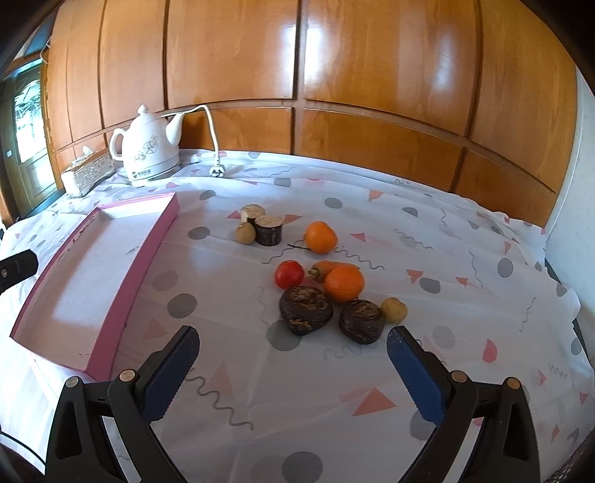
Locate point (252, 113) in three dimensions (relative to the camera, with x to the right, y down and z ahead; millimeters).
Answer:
(-90, -330, 440)

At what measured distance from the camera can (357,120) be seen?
1.300ft

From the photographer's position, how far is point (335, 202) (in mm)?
363

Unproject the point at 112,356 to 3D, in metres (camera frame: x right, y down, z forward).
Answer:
(-0.156, 0.085, 0.139)

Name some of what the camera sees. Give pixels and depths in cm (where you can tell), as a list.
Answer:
- small carrot [327, 268]
- red tomato [289, 274]: 21.9 cm

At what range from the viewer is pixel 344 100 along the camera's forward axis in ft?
1.23

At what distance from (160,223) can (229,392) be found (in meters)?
0.23

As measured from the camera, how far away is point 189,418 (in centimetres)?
12.2

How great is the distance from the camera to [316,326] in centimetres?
18.4

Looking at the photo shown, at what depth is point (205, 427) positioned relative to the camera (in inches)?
4.67

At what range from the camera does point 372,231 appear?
32.0cm

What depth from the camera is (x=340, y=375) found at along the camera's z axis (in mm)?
161

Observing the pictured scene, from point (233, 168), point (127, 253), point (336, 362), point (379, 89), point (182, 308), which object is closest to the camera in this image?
point (336, 362)

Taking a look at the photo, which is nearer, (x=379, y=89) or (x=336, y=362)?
(x=336, y=362)

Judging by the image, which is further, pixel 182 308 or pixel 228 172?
pixel 228 172

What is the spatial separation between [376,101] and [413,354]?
466 mm

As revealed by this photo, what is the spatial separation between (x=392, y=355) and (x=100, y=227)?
44.8cm

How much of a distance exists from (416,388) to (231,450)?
0.12 m
